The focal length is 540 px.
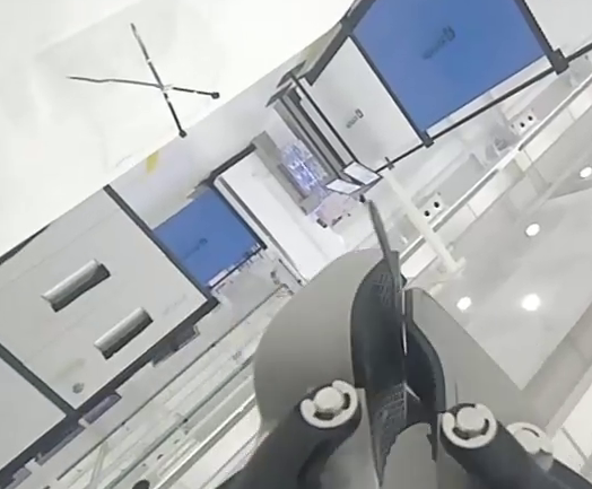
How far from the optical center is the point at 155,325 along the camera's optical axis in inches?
46.21

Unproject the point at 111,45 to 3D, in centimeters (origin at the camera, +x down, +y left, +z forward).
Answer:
(-12.0, 10.8, 35.4)

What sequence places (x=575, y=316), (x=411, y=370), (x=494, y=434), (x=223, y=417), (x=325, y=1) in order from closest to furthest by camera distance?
(x=494, y=434), (x=411, y=370), (x=325, y=1), (x=575, y=316), (x=223, y=417)

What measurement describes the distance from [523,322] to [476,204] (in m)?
1.464

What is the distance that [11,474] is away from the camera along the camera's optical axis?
3.717 ft

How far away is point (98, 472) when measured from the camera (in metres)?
5.104

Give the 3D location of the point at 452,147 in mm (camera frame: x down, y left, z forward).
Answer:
(-987, -1596, 5009)

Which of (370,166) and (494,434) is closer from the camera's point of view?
(494,434)

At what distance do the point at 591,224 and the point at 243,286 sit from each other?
11.463 ft

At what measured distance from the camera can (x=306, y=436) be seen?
0.266 ft

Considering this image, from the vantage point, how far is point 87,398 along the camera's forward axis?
1.156 metres

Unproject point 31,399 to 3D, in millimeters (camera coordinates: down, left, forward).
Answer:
(318, 521, 1131)

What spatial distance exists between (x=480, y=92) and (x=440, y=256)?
2414mm

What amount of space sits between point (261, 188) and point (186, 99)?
3.750 m

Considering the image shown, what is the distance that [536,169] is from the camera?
17.327 ft

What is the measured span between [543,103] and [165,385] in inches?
191.28

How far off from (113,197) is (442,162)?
14.248ft

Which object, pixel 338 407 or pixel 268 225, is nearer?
pixel 338 407

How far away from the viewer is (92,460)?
5.129m

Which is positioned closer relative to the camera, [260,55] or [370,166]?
[260,55]

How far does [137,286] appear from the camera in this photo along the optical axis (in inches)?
45.94

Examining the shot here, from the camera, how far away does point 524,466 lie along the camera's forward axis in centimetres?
7.1

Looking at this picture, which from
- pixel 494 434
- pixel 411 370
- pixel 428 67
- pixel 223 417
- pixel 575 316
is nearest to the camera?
pixel 494 434
